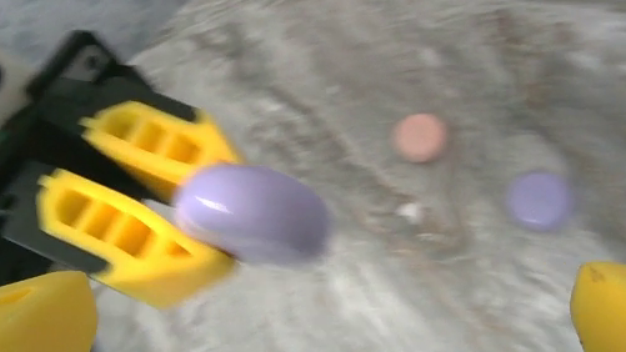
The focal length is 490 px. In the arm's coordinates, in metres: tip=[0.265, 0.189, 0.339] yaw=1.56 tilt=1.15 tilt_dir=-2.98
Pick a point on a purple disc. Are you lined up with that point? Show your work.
Purple disc: pixel (539, 199)
Spot straight below the gripper: below the picture
Gap right in the picture ≈ 0.061 m
Gap up in the picture ≈ 0.153 m
Picture right, in the arm's axes = (cos(yaw), sin(yaw)) = (cos(1.56), sin(1.56)) = (0.011, 1.000)
Picture up, in the arm's axes = (-sin(yaw), cos(yaw)) = (-1.000, 0.011)
Move = gap right * picture right + gap up * picture up = 0.061 * (0.011, 1.000) + 0.153 * (-1.000, 0.011) = (-0.152, 0.063) m
Target = tip + move = (0.265, 0.189) + (-0.152, 0.063) = (0.113, 0.252) m
Length of the move = sqrt((-0.152)^2 + 0.063^2) = 0.165 m
Lined up (within 0.02 m)? 0.165 >= 0.02, so no
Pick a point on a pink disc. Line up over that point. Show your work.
Pink disc: pixel (420, 136)
Spot straight below the gripper: below the picture
Gap right in the picture ≈ -0.025 m
Gap up in the picture ≈ 0.237 m
Picture right, in the arm's axes = (cos(yaw), sin(yaw)) = (cos(1.56), sin(1.56)) = (0.011, 1.000)
Picture up, in the arm's axes = (-sin(yaw), cos(yaw)) = (-1.000, 0.011)
Move = gap right * picture right + gap up * picture up = -0.025 * (0.011, 1.000) + 0.237 * (-1.000, 0.011) = (-0.237, -0.022) m
Target = tip + move = (0.265, 0.189) + (-0.237, -0.022) = (0.028, 0.167) m
Length of the move = sqrt((-0.237)^2 + (-0.022)^2) = 0.238 m
Lined up already (within 0.02 m)? 0.238 >= 0.02, so no
